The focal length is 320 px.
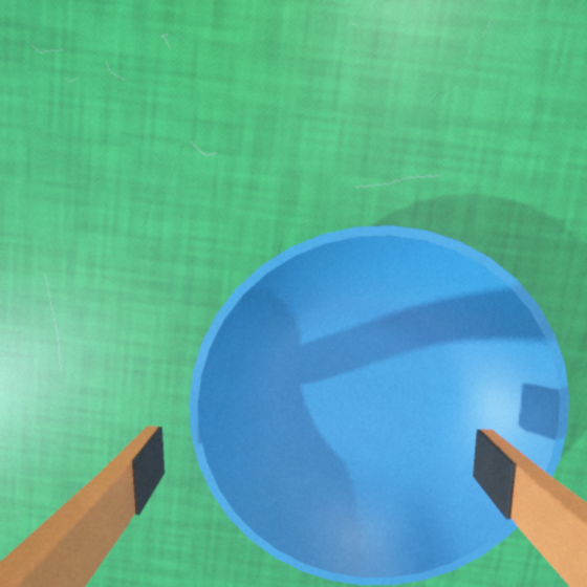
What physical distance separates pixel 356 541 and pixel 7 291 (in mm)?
175

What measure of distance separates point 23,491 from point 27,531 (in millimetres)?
21

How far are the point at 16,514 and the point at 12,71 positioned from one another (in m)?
0.192

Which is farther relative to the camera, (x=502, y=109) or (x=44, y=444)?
(x=44, y=444)

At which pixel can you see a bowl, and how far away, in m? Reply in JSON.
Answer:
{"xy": [373, 403], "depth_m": 0.131}

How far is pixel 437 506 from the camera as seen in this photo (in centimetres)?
12.3

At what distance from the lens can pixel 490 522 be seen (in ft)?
0.369

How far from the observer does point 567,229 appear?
126 millimetres

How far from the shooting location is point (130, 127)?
126mm

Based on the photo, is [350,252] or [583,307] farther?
[583,307]

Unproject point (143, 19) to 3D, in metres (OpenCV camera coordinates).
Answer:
(-0.058, -0.106, 0.122)

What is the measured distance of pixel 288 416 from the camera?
13.3 centimetres

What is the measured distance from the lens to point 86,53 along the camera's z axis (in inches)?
4.88

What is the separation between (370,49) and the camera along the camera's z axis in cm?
12.1

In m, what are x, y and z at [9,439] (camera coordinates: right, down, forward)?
(-0.128, 0.066, 0.142)

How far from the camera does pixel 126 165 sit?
0.128 m

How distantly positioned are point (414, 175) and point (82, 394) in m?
0.169
